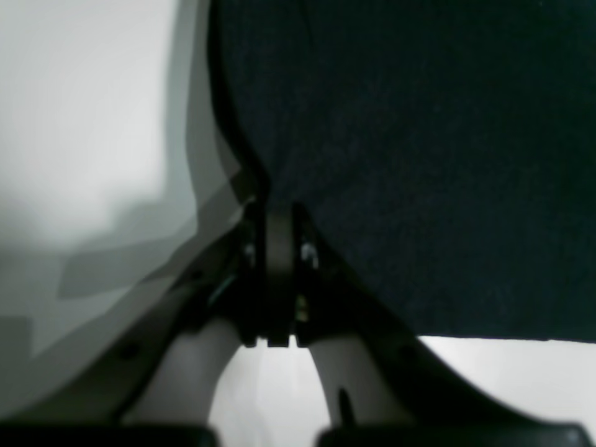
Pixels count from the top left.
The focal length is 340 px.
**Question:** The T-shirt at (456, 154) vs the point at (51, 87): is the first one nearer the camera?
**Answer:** no

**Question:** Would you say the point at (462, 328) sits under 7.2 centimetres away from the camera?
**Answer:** no

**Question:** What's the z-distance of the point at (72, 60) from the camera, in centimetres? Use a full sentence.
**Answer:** The depth of the point at (72, 60) is 10.7 centimetres.

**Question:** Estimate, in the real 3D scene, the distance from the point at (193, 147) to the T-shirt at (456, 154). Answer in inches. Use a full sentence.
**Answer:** As the crow flies, the point at (193, 147) to the T-shirt at (456, 154) is 4.2 inches.

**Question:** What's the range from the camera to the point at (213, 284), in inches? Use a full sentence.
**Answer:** Looking through the camera, the point at (213, 284) is about 3.1 inches away.

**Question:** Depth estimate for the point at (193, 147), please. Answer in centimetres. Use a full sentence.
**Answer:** The estimated depth of the point at (193, 147) from the camera is 12.0 centimetres.

